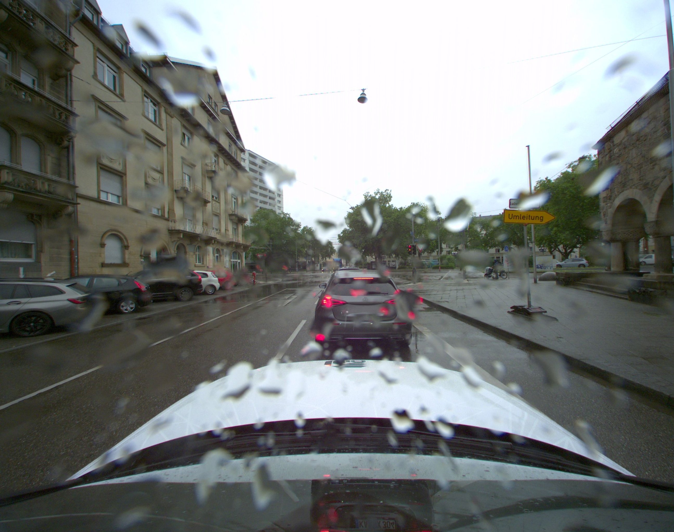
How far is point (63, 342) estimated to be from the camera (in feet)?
22.4

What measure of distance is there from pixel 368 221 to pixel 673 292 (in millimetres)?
55264

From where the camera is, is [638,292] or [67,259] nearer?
[638,292]

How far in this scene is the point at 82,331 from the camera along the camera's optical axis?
23.8ft

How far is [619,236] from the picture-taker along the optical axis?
11.2 metres

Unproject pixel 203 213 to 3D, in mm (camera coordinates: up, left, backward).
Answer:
(5187, 14233, -26042)

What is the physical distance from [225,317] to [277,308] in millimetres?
1840

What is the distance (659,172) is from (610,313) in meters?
6.57

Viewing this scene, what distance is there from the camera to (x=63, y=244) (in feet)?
41.9

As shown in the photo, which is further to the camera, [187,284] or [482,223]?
[187,284]

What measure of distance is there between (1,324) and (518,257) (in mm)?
36435

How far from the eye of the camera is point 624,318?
5.55 m

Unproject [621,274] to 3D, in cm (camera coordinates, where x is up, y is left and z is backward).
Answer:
(-44, -1227, -1108)

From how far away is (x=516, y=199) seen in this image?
252 inches

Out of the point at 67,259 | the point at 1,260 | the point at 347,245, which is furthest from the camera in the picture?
the point at 347,245

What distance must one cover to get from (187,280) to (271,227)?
2617 inches

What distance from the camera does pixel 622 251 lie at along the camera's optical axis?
1141 cm

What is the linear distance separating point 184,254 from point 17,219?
11644 millimetres

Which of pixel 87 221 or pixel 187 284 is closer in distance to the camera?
pixel 187 284

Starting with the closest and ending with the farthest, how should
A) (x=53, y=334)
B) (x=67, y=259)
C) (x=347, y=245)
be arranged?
1. (x=53, y=334)
2. (x=67, y=259)
3. (x=347, y=245)

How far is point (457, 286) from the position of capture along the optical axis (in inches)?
581

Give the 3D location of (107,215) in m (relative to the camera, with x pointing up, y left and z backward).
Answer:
(2.94, 14.17, -15.22)

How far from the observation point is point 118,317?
909 centimetres
